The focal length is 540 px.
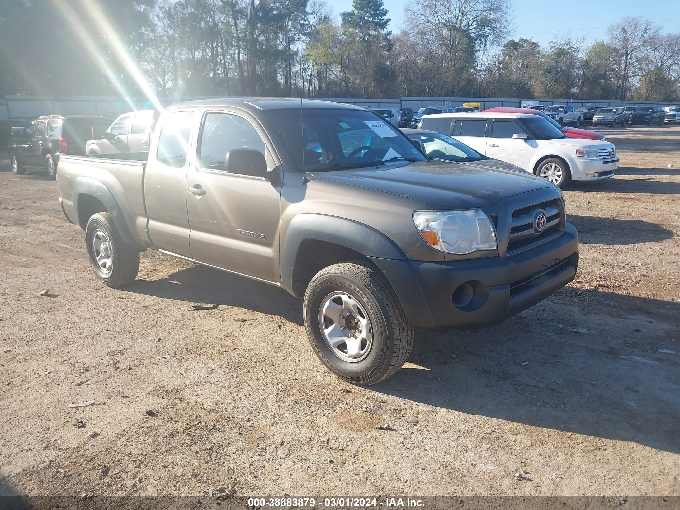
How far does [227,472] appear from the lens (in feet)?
9.49

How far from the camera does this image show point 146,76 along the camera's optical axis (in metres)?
47.6

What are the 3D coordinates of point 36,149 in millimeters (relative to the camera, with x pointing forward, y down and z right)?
(16000, -3131, -8965)

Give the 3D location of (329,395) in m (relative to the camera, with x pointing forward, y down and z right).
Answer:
(3.68, 0.96, -0.07)

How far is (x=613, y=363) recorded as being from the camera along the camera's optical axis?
404 centimetres

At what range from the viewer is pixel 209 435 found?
3230mm

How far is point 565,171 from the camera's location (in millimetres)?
11984

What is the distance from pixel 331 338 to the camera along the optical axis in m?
3.88

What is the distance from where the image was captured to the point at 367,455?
9.94 feet

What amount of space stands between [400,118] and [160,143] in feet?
112

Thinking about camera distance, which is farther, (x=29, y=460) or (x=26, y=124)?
(x=26, y=124)

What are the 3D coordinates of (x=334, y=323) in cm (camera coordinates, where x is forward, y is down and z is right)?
(386, 49, -4)

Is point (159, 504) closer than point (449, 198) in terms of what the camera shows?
Yes

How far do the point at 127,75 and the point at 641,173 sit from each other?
37476 millimetres

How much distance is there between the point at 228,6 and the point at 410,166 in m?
12.2

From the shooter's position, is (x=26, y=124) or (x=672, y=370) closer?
(x=672, y=370)

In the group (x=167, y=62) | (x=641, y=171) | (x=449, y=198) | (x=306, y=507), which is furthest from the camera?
(x=167, y=62)

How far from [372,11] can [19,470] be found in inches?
2753

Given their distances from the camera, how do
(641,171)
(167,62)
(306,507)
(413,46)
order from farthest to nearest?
(413,46)
(167,62)
(641,171)
(306,507)

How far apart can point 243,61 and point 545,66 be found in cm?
5216

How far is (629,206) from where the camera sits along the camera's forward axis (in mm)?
10344

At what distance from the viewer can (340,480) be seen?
111 inches

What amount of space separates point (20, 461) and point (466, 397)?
8.85ft
